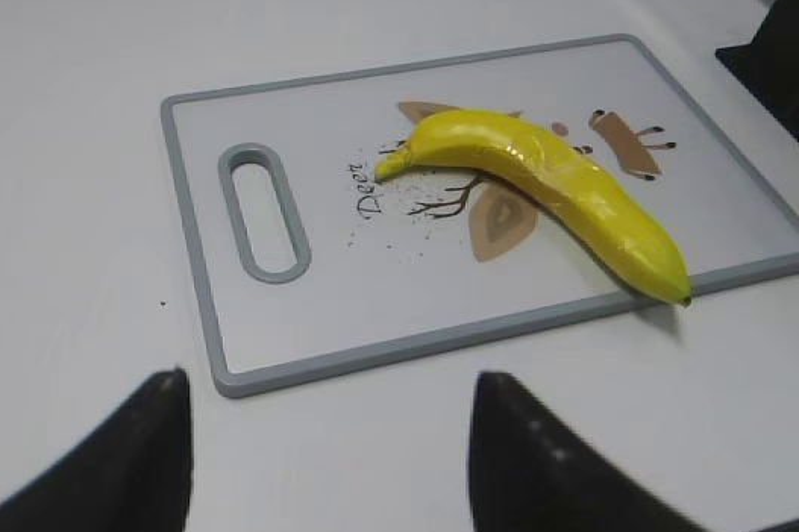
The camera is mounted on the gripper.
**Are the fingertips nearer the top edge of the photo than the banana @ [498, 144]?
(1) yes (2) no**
(2)

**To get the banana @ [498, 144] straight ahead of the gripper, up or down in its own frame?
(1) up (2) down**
(2)

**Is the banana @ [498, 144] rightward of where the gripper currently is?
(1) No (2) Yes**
(2)

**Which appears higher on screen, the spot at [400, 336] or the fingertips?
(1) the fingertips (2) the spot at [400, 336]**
(2)

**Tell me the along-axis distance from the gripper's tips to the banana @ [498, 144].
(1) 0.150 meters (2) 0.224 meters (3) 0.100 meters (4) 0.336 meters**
(4)

